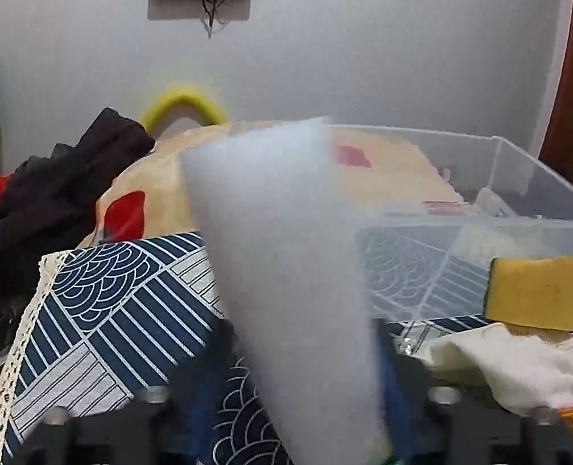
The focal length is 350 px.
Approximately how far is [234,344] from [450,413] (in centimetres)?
6.2

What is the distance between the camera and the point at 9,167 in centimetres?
126.7

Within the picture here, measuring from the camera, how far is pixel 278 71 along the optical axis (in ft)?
4.495

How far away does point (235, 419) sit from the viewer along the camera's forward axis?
6.02 inches

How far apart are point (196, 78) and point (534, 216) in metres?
1.372

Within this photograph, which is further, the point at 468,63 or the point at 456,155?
the point at 468,63

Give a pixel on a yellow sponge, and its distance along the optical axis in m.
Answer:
(539, 294), 0.136 m

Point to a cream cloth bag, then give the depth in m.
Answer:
(527,368), 0.107 m

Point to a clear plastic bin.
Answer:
(498,225)

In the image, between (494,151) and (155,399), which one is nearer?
(155,399)

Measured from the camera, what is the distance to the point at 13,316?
1.426 feet

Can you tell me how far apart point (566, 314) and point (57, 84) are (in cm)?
166.2

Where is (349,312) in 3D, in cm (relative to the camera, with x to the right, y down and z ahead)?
(1.7, 2.1, 9.0)

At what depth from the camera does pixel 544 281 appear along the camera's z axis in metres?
0.137

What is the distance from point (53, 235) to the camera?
528mm

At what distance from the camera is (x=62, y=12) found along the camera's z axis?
3.270 ft

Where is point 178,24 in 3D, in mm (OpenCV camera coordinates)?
(-438, -829, 1172)

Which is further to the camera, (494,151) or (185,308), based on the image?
(494,151)

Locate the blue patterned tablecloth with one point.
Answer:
[118, 327]

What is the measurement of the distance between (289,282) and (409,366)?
0.041 metres

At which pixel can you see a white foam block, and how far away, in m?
(284,272), 0.085 m

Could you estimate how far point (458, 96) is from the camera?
1.584 meters
